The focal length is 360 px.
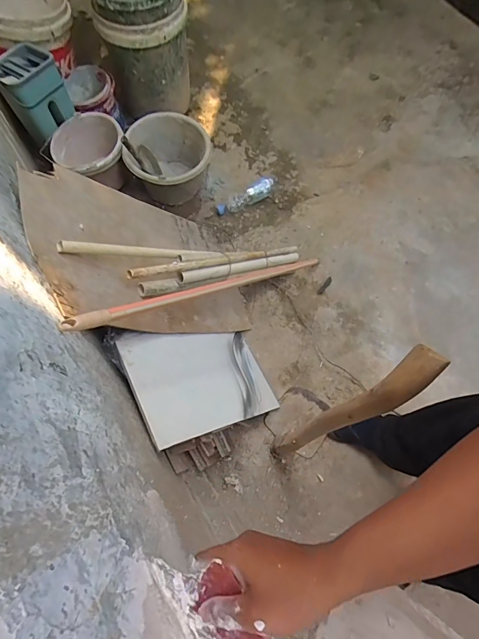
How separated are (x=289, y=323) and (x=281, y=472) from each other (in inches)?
18.50

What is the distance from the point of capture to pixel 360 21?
6.207ft

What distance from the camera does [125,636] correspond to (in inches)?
10.74

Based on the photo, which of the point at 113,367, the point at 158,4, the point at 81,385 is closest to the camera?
the point at 81,385

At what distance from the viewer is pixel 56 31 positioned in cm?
125.7

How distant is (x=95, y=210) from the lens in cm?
84.9

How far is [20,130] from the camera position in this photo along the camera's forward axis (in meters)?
1.379

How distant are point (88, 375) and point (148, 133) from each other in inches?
45.66

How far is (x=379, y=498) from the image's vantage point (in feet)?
3.478

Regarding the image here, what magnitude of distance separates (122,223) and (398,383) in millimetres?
776

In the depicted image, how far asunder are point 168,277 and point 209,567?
0.640 m

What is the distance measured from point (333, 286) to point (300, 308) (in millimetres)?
145

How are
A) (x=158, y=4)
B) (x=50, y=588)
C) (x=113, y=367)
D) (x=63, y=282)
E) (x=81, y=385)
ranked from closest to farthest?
(x=50, y=588)
(x=81, y=385)
(x=63, y=282)
(x=113, y=367)
(x=158, y=4)

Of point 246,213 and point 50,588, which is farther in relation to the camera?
point 246,213

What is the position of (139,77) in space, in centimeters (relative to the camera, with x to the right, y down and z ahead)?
(-38.1, -91.3, 137.1)

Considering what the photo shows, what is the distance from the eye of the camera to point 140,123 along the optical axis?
1.332m

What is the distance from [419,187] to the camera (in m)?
1.505

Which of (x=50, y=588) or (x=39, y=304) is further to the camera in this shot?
(x=39, y=304)

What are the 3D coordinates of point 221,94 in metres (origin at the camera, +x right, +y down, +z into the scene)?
(-0.084, -1.041, 1.683)

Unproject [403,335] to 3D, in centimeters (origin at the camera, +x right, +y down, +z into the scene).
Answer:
(55.4, 5.7, 122.7)

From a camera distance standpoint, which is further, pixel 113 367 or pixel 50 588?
pixel 113 367

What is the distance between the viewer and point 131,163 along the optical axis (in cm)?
121.4

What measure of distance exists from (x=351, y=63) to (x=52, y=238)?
1755 millimetres
